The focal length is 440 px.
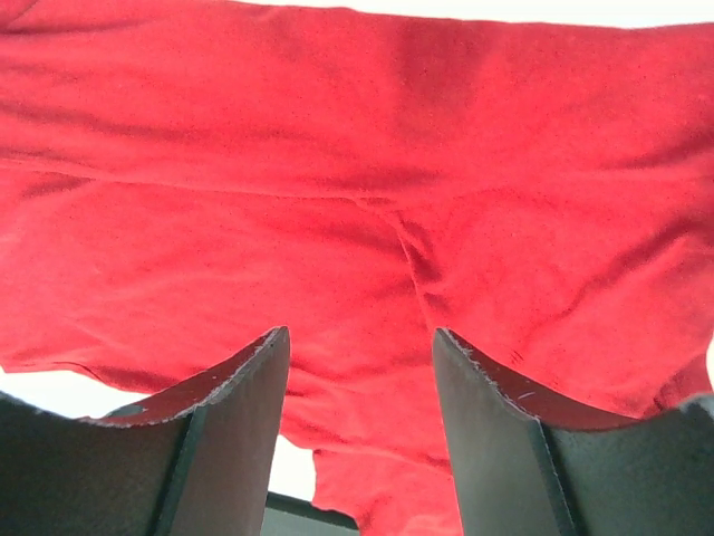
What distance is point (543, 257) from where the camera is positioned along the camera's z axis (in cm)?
25.4

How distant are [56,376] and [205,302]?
0.238m

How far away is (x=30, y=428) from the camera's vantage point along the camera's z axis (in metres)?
0.040

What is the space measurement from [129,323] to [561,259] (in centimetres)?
35.0

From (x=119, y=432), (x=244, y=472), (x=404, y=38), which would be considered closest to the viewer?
(x=119, y=432)

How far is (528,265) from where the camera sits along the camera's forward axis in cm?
25.9

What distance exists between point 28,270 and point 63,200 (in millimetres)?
91

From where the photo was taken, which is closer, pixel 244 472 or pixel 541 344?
pixel 244 472

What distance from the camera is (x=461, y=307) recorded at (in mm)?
280

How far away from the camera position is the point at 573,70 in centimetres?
20.9

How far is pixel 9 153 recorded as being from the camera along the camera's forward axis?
1.054ft

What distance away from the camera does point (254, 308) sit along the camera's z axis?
1.098 feet

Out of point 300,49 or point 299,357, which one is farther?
point 299,357

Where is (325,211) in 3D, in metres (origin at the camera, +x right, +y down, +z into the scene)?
(-0.023, -0.040, 0.281)

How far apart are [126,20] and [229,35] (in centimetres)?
6.9

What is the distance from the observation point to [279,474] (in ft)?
1.452

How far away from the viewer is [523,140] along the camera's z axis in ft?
0.759

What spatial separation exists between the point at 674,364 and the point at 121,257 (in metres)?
0.399

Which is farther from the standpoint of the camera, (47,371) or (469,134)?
(47,371)

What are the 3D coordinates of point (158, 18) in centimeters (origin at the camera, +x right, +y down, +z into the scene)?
(-11.7, -14.9, 24.8)

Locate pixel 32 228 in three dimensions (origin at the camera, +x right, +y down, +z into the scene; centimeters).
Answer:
(-27.3, -3.9, 35.6)

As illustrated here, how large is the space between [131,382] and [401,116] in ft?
1.148

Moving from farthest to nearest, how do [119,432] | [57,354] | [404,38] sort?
1. [57,354]
2. [404,38]
3. [119,432]
